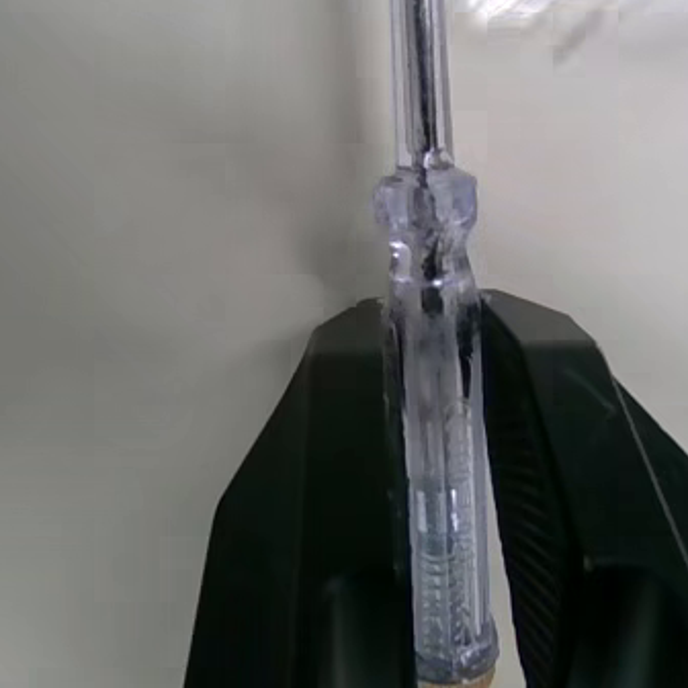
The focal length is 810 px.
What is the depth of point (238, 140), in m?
0.099
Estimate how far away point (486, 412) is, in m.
0.094
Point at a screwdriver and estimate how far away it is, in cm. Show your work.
Pixel: (426, 195)
Edge pixels: (386, 231), (472, 227)
Size in pixels = √((472 − 386)² + (231 − 227)²) = 86 px
Real size ≈ 1.1 cm
Depth = focal length × real size / size in pixels = 810 × 1.1 / 86 = 10.4 cm
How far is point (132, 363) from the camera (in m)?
0.100
